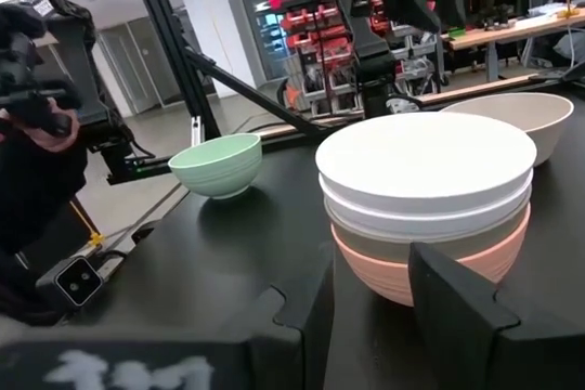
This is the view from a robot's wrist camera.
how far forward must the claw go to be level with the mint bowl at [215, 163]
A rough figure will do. 39 centimeters
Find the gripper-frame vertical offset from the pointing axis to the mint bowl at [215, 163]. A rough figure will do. down: 8 centimeters
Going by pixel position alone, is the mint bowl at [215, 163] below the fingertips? no
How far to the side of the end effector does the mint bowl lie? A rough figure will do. left: 19 centimeters
